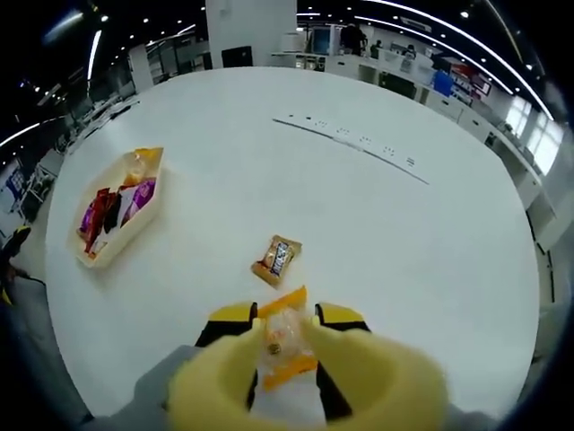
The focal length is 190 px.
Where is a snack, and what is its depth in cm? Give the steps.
Position in the image: (270, 268)
Edge pixels: (262, 279), (290, 239)
Apparent span = sqrt((290 - 262)^2 + (279 - 239)^2) = 49 px
Real span ≈ 4.2 cm
Distance = focal length * real span / apparent span = 190 * 4.2 / 49 = 16.3 cm
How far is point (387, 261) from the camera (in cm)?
15.5
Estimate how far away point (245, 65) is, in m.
1.889
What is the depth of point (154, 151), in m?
0.220
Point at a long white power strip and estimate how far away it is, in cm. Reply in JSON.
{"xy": [342, 135], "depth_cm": 28.5}
